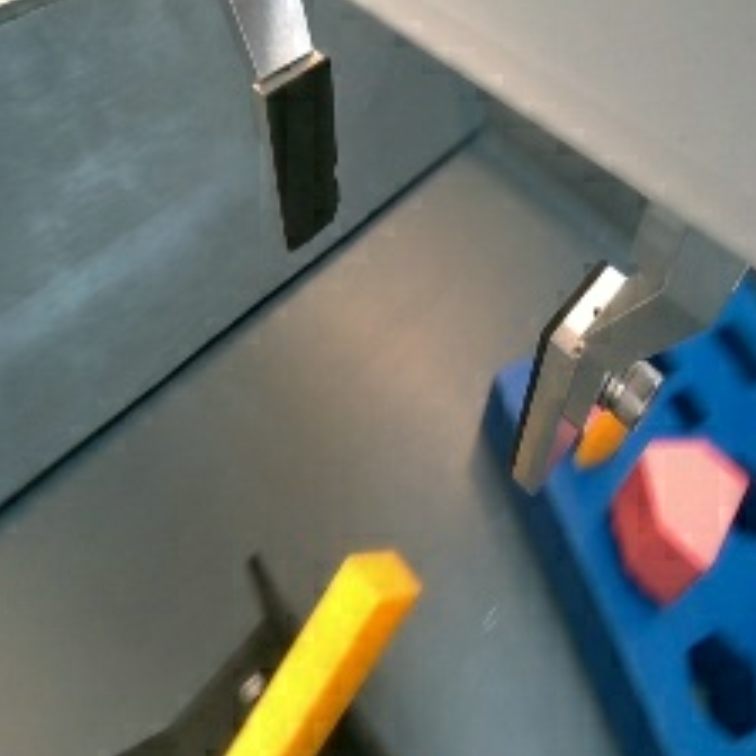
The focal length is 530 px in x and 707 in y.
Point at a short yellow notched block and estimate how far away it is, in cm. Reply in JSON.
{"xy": [356, 622], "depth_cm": 20.8}
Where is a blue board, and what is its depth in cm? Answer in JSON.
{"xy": [737, 386], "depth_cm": 37.5}
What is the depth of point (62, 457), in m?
0.371
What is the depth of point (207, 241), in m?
0.416
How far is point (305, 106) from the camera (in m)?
0.135
